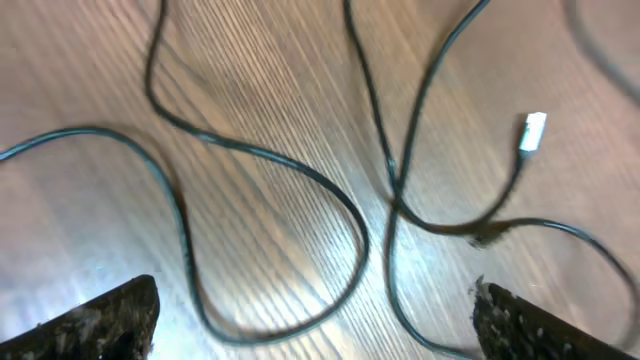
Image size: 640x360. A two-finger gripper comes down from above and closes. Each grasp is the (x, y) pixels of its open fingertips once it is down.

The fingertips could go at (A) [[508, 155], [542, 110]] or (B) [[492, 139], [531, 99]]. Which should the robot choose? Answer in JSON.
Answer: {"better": "A", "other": "slips"}

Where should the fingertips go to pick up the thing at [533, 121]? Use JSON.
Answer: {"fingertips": [[507, 128], [541, 138]]}

